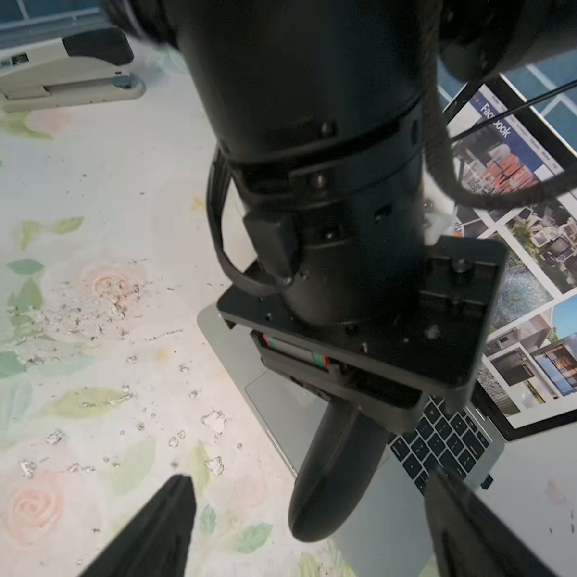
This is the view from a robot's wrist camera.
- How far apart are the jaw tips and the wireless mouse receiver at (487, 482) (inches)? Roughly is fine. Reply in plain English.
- Close to 14 in.
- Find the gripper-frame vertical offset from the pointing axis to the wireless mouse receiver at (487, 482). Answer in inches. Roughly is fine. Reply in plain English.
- Move 9 in down.
